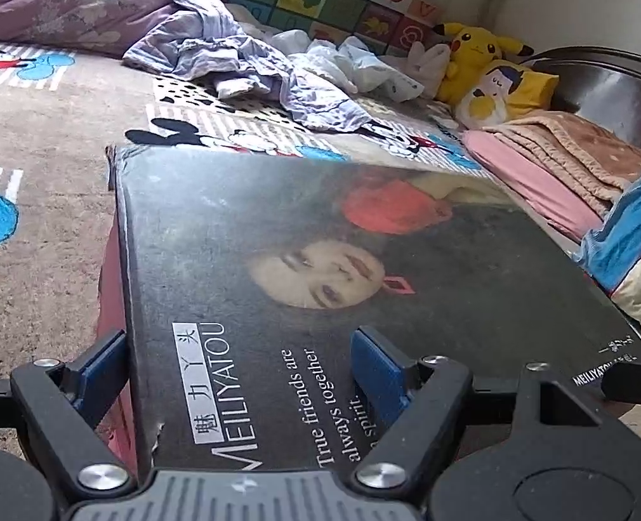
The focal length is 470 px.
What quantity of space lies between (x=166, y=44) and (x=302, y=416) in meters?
1.008

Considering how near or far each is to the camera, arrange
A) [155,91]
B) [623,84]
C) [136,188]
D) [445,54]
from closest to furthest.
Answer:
[136,188], [155,91], [623,84], [445,54]

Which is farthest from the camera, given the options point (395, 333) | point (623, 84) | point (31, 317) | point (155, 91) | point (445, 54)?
point (445, 54)

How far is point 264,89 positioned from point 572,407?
93.4 centimetres

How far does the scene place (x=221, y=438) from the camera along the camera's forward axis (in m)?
0.115

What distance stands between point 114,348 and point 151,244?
5.8 centimetres

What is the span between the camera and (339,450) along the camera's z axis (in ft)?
0.393

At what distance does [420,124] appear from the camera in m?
1.342

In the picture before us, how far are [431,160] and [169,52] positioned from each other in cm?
63.0

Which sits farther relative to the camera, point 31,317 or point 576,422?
point 31,317

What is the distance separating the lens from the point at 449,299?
0.638ft

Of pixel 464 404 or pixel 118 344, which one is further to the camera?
pixel 118 344

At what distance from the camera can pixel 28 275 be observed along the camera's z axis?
31.0 centimetres

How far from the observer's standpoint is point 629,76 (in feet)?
4.163

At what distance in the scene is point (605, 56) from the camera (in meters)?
1.358

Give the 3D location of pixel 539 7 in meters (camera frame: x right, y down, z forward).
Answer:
(0.972, -1.021, 1.652)

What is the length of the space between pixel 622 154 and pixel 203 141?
40.96 inches

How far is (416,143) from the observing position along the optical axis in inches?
44.19

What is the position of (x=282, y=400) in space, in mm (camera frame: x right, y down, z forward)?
(-10, 39, 129)

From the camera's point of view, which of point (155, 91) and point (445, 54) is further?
point (445, 54)

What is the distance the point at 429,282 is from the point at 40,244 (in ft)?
1.028

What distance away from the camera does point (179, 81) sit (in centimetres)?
89.0

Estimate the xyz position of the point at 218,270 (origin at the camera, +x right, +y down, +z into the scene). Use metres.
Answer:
(-0.035, 0.003, 0.163)
